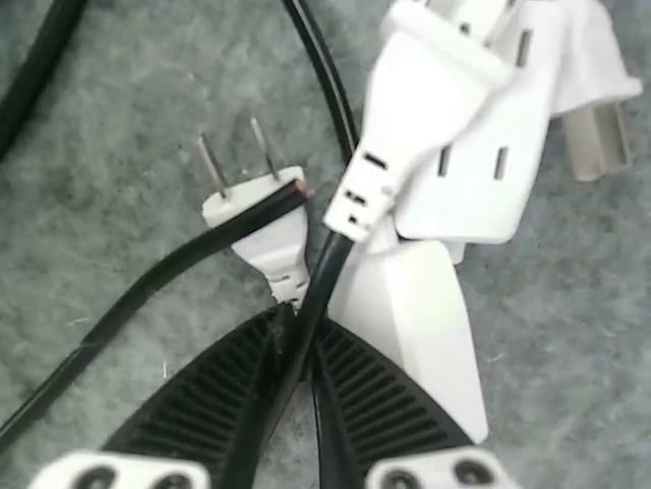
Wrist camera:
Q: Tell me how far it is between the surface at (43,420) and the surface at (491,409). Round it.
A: It comes to 0.12 m.
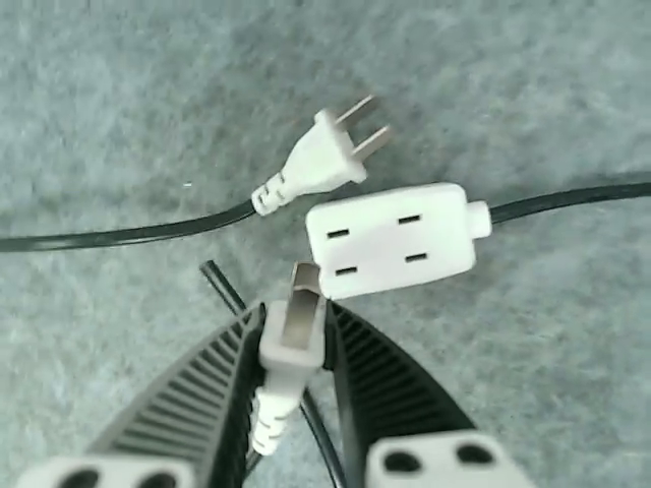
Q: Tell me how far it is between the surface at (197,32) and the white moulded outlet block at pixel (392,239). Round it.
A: It comes to 0.10 m.
